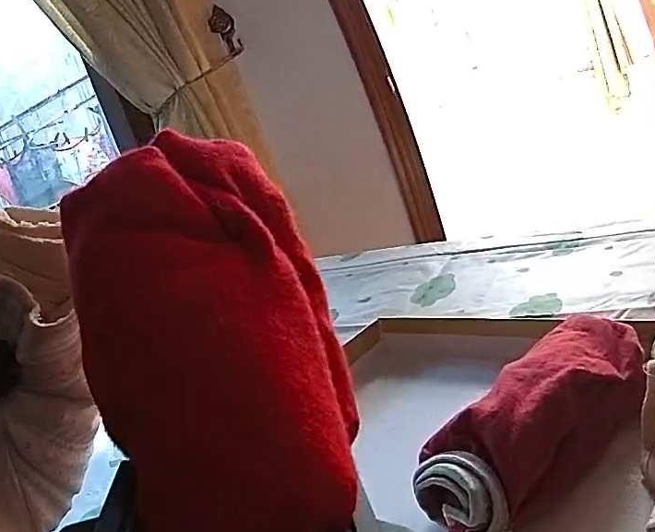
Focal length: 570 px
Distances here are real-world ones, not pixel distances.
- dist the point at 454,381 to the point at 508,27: 2.63 m
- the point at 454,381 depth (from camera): 0.36 m
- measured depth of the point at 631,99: 2.51 m
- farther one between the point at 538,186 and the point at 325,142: the point at 538,186
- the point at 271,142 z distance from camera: 1.25 m
